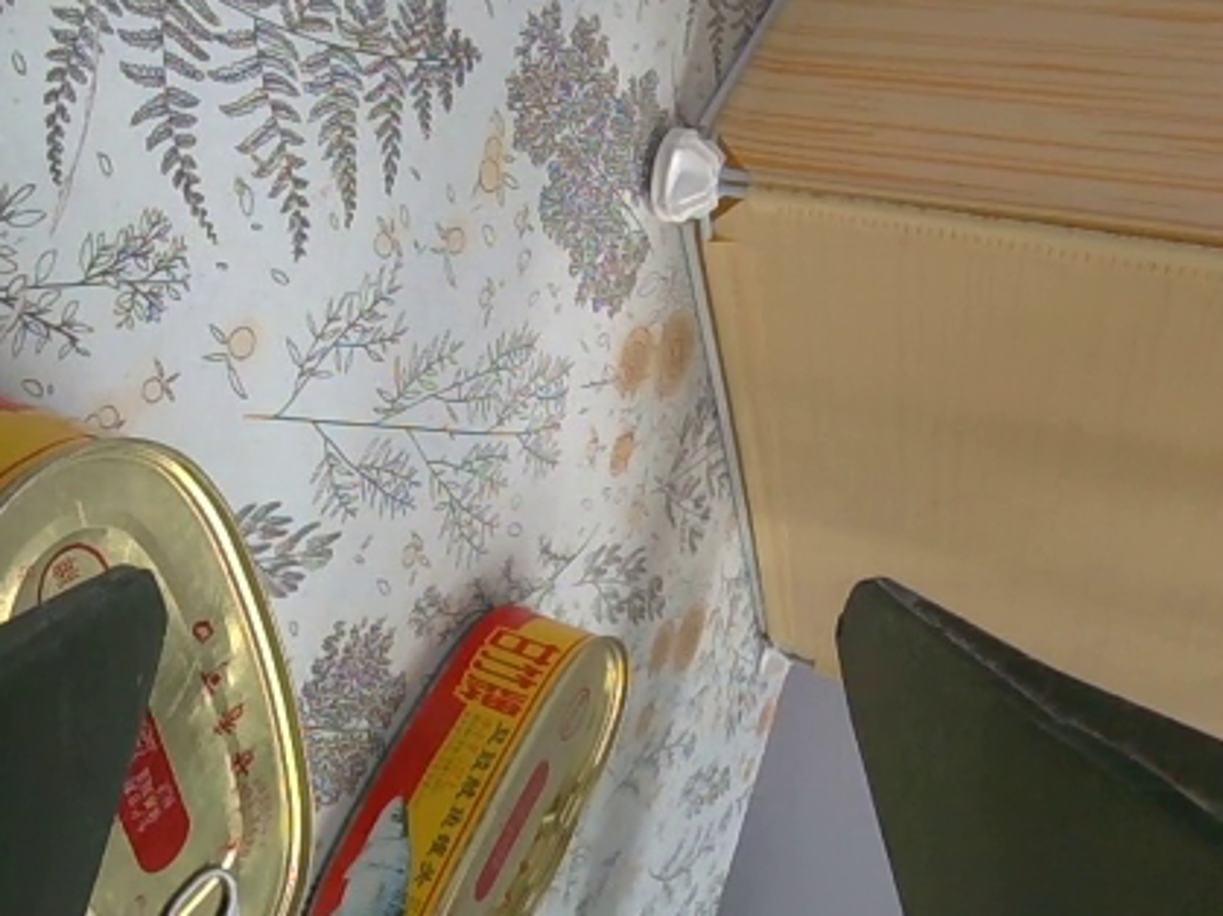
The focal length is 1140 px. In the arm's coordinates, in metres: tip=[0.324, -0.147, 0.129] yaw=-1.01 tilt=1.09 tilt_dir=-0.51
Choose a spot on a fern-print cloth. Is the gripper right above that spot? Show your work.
Fern-print cloth: at (199, 94)
Spot straight below the gripper: (85, 463)
Gap right in the image ≈ 0.072 m
Gap up in the image ≈ 0.048 m
Image right, in the arm's axes = (cos(yaw), sin(yaw)) = (cos(-1.01), sin(-1.01)) = (0.532, -0.847)
Image up, in the arm's axes = (-sin(yaw), cos(yaw)) = (0.847, 0.532)
Move = gap right · image right + gap up · image up = 0.072 · (0.532, -0.847) + 0.048 · (0.847, 0.532) = (0.079, -0.035) m
Target = tip + move = (0.324, -0.147) + (0.079, -0.035) = (0.403, -0.182) m
Length of the move = √(0.079² + (-0.035)²) = 0.086 m
Lined up (within 0.02 m)? 0.086 ≥ 0.02, so no
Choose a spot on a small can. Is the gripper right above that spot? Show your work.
Small can: at (439, 873)
Spot straight below the gripper: (85, 463)
Gap right in the image ≈ 0.098 m
Gap up in the image ≈ -0.174 m
Image right, in the arm's axes = (cos(yaw), sin(yaw)) = (cos(-1.01), sin(-1.01)) = (0.532, -0.847)
Image up, in the arm's axes = (-sin(yaw), cos(yaw)) = (0.847, 0.532)
Move = gap right · image right + gap up · image up = 0.098 · (0.532, -0.847) + (-0.174) · (0.847, 0.532) = (-0.095, -0.176) m
Target = tip + move = (0.324, -0.147) + (-0.095, -0.176) = (0.229, -0.323) m
Length of the move = √((-0.095)² + (-0.176)²) = 0.200 m
Lined up (within 0.02 m)? 0.200 ≥ 0.02, so no
